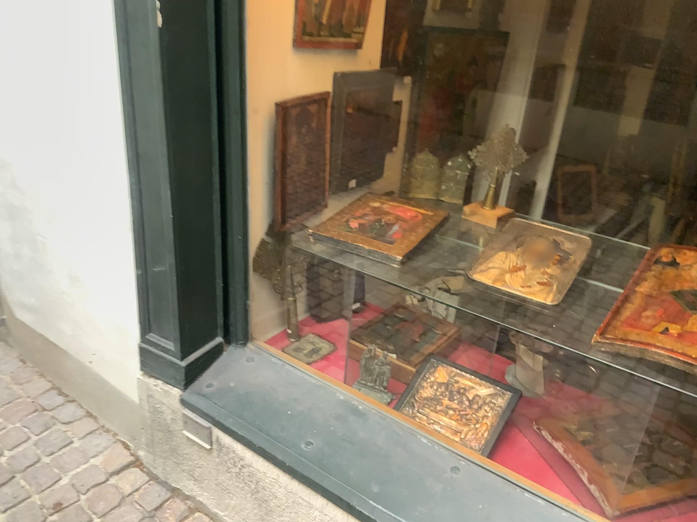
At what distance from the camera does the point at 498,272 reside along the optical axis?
4.60ft

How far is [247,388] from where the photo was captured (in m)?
1.61

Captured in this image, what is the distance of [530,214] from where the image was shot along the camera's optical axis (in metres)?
1.12

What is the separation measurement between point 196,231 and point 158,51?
0.44 metres

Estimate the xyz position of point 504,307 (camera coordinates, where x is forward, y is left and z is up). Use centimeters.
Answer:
(128, -35, -10)

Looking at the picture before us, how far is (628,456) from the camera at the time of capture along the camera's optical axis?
1174 millimetres

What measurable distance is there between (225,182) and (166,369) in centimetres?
58

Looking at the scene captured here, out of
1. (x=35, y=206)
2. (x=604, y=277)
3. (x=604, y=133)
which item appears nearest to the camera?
(x=604, y=133)

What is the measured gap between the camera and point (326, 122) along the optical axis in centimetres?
170

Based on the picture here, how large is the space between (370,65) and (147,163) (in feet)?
2.38

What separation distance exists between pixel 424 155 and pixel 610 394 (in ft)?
1.98

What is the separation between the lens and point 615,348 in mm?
1114

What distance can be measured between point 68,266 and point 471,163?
1.43 m

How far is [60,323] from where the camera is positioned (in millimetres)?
2148

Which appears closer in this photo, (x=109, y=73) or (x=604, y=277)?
(x=604, y=277)

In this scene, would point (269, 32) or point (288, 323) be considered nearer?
point (269, 32)

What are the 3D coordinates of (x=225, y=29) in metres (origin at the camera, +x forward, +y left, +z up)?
(1.38, 0.28, 0.55)

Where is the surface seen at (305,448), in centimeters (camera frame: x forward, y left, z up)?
(144, 9, -46)

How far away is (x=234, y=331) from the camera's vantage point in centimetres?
174

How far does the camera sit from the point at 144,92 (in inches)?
55.4

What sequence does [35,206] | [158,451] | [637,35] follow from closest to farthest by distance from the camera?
[637,35]
[158,451]
[35,206]

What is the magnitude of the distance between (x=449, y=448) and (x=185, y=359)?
2.46 feet

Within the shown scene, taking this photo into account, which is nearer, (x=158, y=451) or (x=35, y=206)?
(x=158, y=451)
